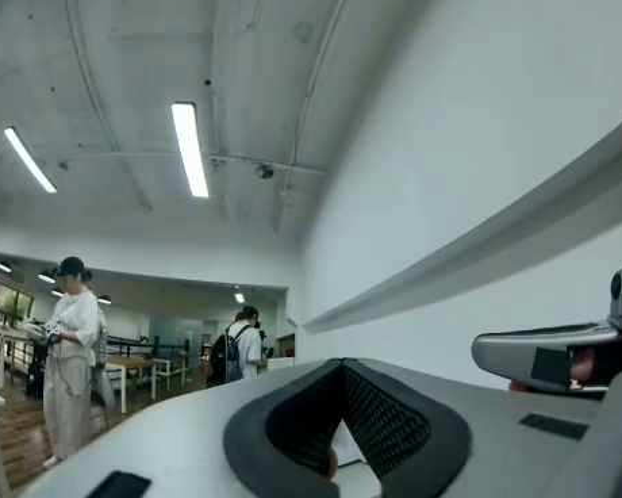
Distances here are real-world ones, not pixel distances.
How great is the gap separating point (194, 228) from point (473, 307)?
12.672 ft

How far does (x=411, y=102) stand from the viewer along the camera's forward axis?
87.9 cm

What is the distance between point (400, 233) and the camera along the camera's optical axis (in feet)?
2.963

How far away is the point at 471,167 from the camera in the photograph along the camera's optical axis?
53.5 cm

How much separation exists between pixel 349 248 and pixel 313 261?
1166 mm

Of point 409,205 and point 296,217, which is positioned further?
point 296,217

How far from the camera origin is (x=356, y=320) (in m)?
1.600

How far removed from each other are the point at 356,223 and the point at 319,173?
3.750ft

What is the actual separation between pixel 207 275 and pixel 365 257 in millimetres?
2749

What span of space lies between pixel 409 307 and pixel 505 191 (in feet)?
2.507

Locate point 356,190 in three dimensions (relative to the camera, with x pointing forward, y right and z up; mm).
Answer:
(1491, 337, 452)

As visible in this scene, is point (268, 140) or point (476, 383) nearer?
point (476, 383)

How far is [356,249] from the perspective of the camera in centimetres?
137.5

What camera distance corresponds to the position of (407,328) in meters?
0.983

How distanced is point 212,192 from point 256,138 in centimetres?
124.0

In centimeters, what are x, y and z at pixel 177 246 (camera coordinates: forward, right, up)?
(315.6, -221.6, 4.6)

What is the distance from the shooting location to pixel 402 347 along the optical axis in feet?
3.271

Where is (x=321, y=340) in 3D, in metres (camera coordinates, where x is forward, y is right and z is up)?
(2.478, 0.111, -1.177)

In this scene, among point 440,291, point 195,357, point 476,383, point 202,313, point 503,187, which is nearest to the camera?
point 503,187

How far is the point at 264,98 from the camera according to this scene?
1763mm

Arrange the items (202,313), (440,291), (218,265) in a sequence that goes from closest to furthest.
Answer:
(440,291) < (218,265) < (202,313)

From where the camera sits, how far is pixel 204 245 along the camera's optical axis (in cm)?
328.5
